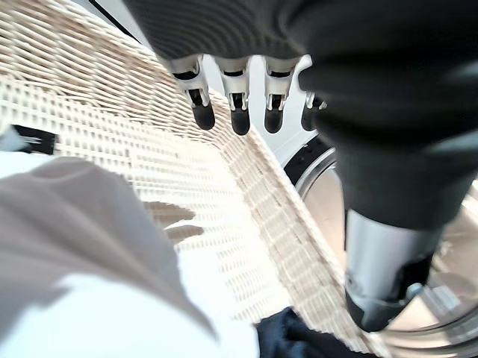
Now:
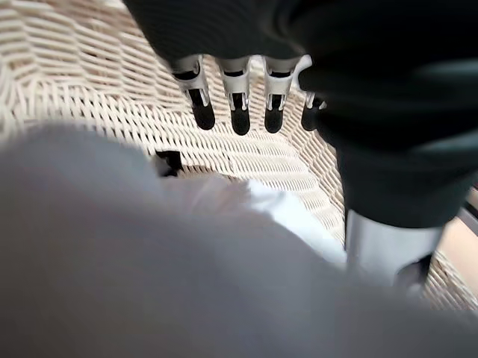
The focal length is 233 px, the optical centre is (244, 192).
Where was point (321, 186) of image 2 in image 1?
[244, 200]
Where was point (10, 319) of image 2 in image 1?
out of view
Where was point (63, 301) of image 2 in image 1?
out of view
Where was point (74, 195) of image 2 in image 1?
out of view
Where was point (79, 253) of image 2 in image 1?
out of view
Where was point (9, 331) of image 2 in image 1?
out of view
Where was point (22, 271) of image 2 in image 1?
out of view
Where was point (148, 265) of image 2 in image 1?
out of view
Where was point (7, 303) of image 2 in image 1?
out of view
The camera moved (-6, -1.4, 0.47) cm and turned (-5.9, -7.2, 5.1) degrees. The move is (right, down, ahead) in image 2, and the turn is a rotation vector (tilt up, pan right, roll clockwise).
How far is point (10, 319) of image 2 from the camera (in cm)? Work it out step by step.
In image 1: out of view, so can't triangulate
Depth by eye ≈ 7.4 cm
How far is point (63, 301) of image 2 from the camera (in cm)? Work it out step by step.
In image 1: out of view, so can't triangulate
Depth by eye ≈ 7.8 cm
